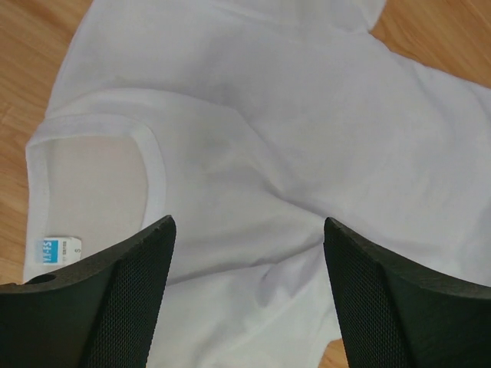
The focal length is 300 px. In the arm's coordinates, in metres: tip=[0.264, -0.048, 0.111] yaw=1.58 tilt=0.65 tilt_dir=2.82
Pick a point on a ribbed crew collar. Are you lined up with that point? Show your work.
Ribbed crew collar: at (153, 161)
Going straight down, the gripper lands at: (219, 179)
Gap right in the image ≈ -0.052 m
Gap up in the image ≈ 0.017 m
Image right, in the arm's axes = (cos(yaw), sin(yaw)) = (cos(1.58), sin(1.58)) = (-0.009, 1.000)
Image up, in the arm's axes = (-sin(yaw), cos(yaw)) = (-1.000, -0.009)
Move = gap right × image right + gap up × image up = -0.052 × (-0.009, 1.000) + 0.017 × (-1.000, -0.009) = (-0.017, -0.052) m
Target = tip + move = (0.264, -0.048) + (-0.017, -0.052) = (0.247, -0.100) m
Distance to move = √((-0.017)² + (-0.052)²) = 0.055 m
Lined up (within 0.02 m)? 0.055 ≥ 0.02, so no
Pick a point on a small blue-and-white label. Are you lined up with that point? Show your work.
Small blue-and-white label: at (54, 249)
Going straight down, the gripper lands at: (219, 179)
Gap right in the image ≈ -0.130 m
Gap up in the image ≈ -0.049 m
Image right, in the arm's axes = (cos(yaw), sin(yaw)) = (cos(1.58), sin(1.58)) = (-0.009, 1.000)
Image up, in the arm's axes = (-sin(yaw), cos(yaw)) = (-1.000, -0.009)
Move = gap right × image right + gap up × image up = -0.130 × (-0.009, 1.000) + (-0.049) × (-1.000, -0.009) = (0.050, -0.130) m
Target = tip + move = (0.264, -0.048) + (0.050, -0.130) = (0.314, -0.178) m
Distance to move = √(0.050² + (-0.130)²) = 0.139 m
Lined up (within 0.02 m)? 0.139 ≥ 0.02, so no
